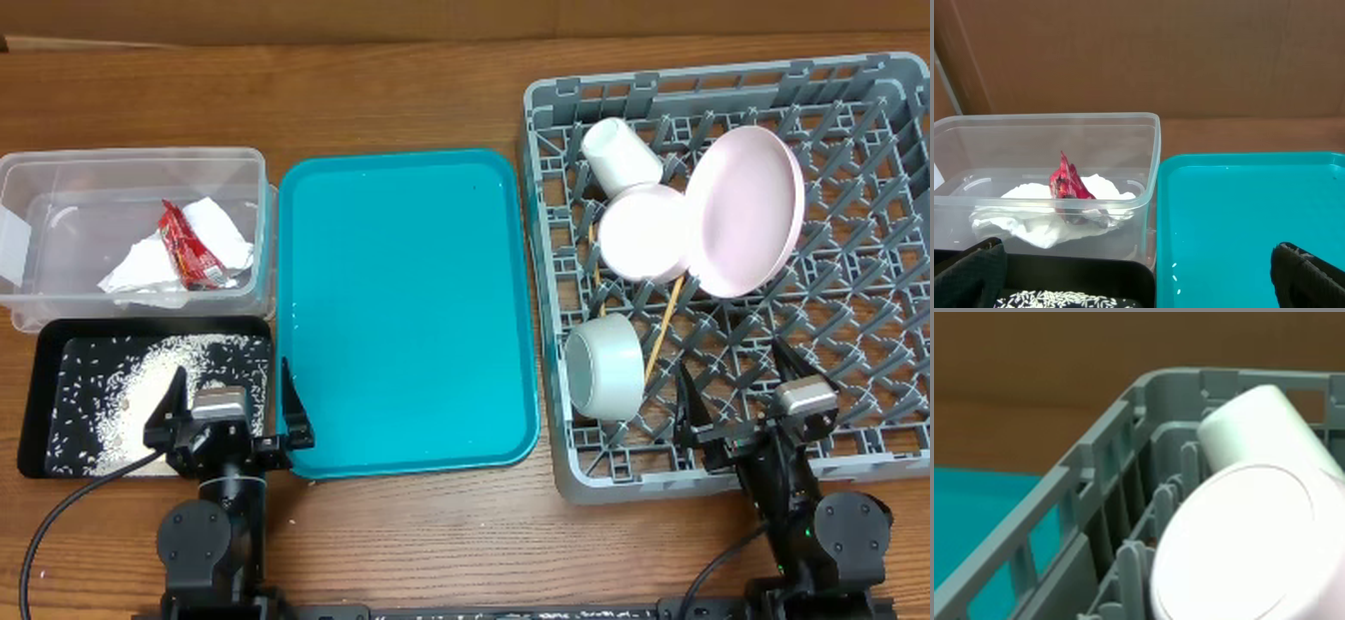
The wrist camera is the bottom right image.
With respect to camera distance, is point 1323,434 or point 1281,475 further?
point 1323,434

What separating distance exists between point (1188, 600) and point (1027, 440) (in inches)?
16.13

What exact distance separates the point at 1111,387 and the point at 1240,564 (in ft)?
1.456

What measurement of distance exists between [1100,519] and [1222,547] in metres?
0.137

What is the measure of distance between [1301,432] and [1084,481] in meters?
0.125

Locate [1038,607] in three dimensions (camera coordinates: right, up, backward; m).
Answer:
(-0.046, -0.066, -0.325)

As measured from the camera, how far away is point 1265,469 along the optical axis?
290 millimetres

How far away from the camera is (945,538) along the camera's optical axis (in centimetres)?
50.2

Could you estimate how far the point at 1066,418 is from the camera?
0.700 meters

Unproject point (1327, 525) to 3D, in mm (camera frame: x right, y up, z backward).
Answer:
(75, -24, -253)

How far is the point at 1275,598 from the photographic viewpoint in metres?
0.246

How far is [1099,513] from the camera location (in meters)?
0.400

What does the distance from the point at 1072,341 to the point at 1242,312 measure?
0.606 ft

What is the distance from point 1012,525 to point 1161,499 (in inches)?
5.39

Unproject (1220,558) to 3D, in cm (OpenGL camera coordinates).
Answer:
(3.5, -3.8, -27.5)

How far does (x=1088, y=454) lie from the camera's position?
0.384 metres

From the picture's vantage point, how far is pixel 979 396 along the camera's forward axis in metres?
0.772

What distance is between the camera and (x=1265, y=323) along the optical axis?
22.98 inches

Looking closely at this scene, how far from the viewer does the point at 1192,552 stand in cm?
28.9
